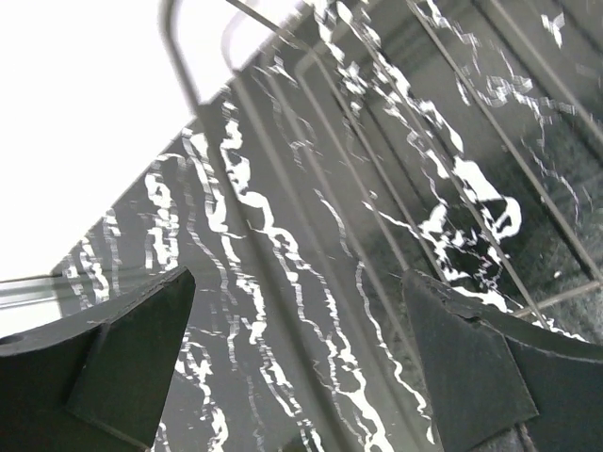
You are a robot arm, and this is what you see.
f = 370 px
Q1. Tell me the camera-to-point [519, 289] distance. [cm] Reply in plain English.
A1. It's 19.4 cm away.

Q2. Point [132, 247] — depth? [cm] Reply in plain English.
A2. Its depth is about 39.7 cm.

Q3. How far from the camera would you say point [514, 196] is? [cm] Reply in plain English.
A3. That's 19.5 cm.

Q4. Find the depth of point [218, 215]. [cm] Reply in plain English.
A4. It's roughly 32.2 cm from the lens.

